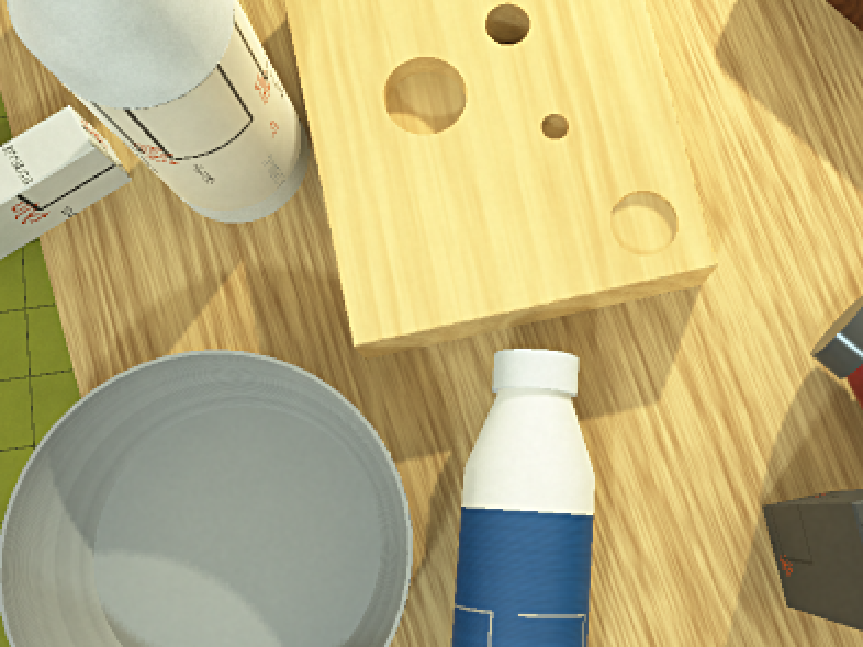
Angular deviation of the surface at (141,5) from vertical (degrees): 23
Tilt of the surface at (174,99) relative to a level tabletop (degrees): 90
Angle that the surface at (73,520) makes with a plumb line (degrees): 31
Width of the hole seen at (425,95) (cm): 3
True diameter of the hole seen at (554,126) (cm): 1
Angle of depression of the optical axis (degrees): 77
